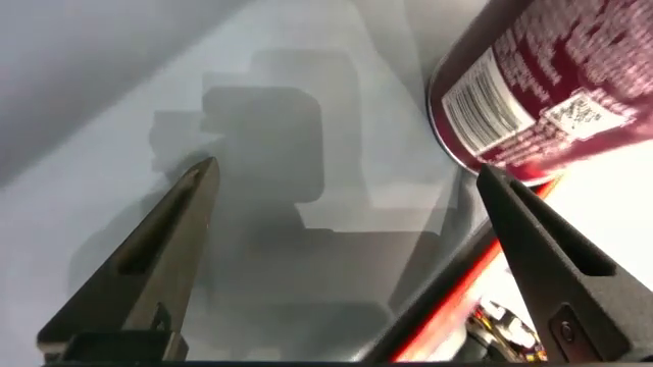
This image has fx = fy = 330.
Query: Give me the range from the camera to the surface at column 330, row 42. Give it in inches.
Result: Around 5.8 in.
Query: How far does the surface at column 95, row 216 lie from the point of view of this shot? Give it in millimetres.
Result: Close to 128 mm.
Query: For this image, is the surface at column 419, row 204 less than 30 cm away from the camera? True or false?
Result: true
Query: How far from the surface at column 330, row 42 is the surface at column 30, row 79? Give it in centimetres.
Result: Looks like 12.7 cm.
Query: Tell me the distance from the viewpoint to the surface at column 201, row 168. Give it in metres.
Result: Roughly 0.117 m.
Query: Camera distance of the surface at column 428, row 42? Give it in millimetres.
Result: I'd say 149 mm.
